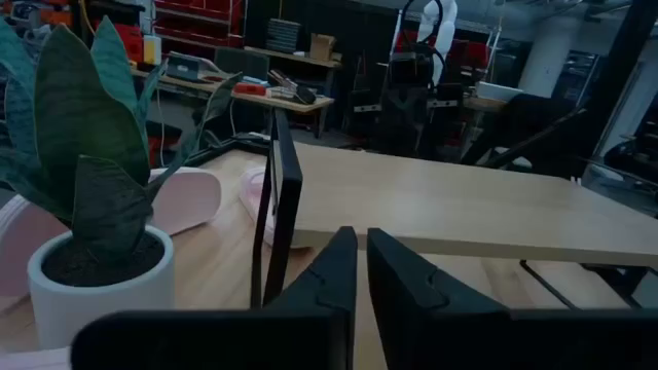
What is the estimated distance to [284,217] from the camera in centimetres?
19.4

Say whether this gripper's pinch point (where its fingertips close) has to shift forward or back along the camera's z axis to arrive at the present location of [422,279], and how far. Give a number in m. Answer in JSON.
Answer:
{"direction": "back", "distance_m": 0.040}

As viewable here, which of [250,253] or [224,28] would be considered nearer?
[250,253]

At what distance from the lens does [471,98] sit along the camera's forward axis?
2496 mm

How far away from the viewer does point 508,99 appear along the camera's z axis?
8.086 ft

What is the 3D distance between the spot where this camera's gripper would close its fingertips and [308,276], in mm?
41

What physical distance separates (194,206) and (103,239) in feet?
0.709

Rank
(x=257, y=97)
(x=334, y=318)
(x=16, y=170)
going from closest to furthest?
(x=334, y=318) → (x=16, y=170) → (x=257, y=97)

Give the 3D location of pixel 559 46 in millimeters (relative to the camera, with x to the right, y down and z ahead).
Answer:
(3076, -1905, 4429)

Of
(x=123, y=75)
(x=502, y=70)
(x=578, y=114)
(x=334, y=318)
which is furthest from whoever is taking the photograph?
(x=502, y=70)

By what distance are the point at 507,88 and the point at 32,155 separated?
110.89 inches

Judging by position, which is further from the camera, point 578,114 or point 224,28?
point 224,28

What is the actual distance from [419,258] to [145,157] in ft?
0.666

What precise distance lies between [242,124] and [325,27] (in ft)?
9.977

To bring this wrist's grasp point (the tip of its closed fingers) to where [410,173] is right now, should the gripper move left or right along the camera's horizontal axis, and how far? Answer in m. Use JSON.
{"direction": "right", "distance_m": 0.074}

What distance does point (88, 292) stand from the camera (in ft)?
0.739

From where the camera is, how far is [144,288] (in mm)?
247

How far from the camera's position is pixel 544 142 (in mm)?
691

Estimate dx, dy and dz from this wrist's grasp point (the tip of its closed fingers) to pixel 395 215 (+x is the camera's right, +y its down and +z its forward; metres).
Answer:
(0.037, 0.001, 0.138)

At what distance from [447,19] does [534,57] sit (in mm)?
2947

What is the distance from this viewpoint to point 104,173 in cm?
18.9

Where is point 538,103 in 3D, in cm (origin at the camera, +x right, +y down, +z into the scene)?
(140.7, -57.8, 224.3)

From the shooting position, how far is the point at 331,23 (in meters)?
4.905

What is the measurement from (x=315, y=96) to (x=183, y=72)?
0.873 meters

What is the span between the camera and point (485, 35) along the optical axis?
4.544m

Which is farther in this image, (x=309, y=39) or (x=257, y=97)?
(x=309, y=39)

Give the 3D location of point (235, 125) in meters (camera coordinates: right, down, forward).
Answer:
(-0.752, -0.492, 2.624)
